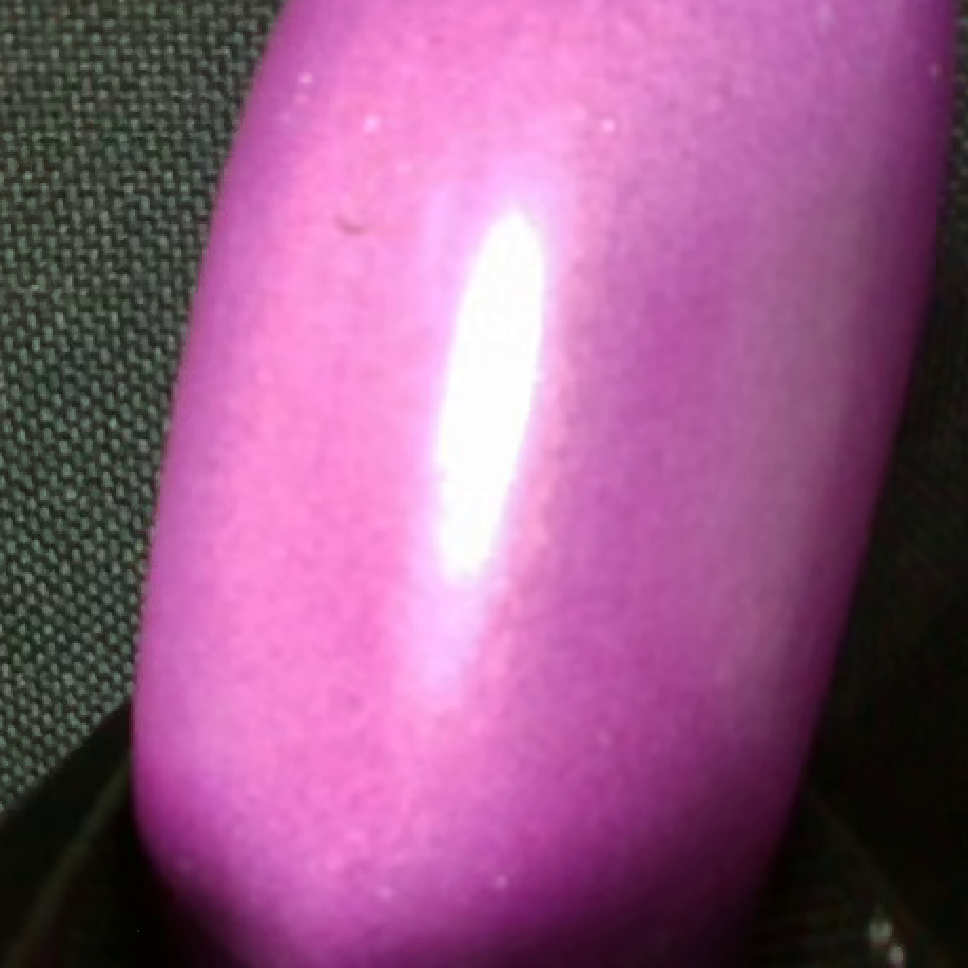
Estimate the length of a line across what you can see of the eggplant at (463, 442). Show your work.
True span ≈ 4.5 cm
Edge pixels: (175, 401), (873, 501)
Apparent span = sqrt((873 - 175)^2 + (501 - 401)^2) = 705 px
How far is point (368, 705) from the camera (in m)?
0.07
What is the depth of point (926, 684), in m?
0.14
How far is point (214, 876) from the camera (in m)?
0.08
